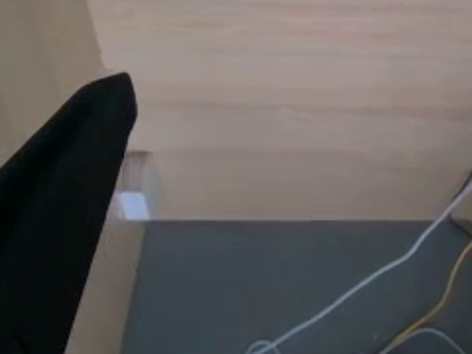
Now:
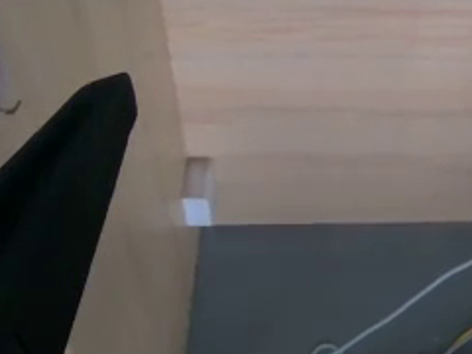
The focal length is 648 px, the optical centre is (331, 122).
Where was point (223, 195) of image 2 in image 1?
[161, 190]
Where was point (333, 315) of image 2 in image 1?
[269, 311]
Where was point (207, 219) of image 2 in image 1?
[145, 213]
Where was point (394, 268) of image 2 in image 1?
[334, 265]
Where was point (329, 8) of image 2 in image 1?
[252, 3]
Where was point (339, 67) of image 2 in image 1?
[267, 63]
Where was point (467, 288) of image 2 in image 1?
[406, 286]
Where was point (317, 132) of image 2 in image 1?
[252, 128]
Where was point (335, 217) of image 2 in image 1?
[279, 213]
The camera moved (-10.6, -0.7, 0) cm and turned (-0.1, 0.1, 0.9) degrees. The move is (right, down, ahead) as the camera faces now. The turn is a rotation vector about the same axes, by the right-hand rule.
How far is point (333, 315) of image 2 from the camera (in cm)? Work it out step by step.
In image 1: (269, 311)
Lens distortion: small
Without the rotation = (269, 311) rotated by (0.1, -0.1, -0.9) degrees = (271, 311)
Parallax in x = 271 - 333 = -62 px
Pixels from centre = 271 - 331 = -60 px
Depth = (focal length * move right - pixels from centre * move ahead) / parallax = (648 * (-10.6) - (-60) * 0) / (-62) = (-6868.8 - 0) / (-62) = -6868.8 / (-62) = 110.8 cm
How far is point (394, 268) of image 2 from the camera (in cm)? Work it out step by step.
In image 1: (334, 265)
Lens distortion: small
Without the rotation = (334, 265) rotated by (0.1, -0.1, -0.9) degrees = (335, 264)
Parallax in x = 335 - 394 = -59 px
Pixels from centre = 335 - 331 = 4 px
Depth = (focal length * move right - pixels from centre * move ahead) / parallax = (648 * (-10.6) - 4 * 0) / (-59) = (-6868.8 - 0) / (-59) = -6868.8 / (-59) = 116.4 cm
